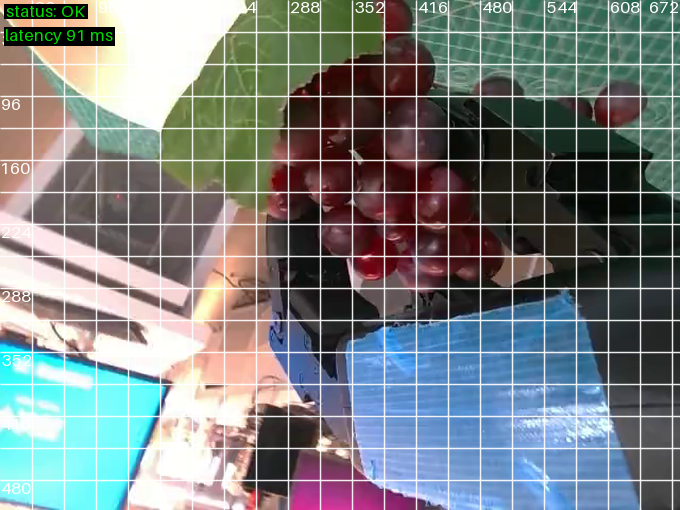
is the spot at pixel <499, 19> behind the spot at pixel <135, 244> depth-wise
no
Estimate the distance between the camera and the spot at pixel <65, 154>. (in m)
1.404 m
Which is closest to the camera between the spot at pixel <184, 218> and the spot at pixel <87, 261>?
the spot at pixel <87, 261>
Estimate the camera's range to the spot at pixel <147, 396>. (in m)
1.153 m
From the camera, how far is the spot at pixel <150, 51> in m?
0.331 m
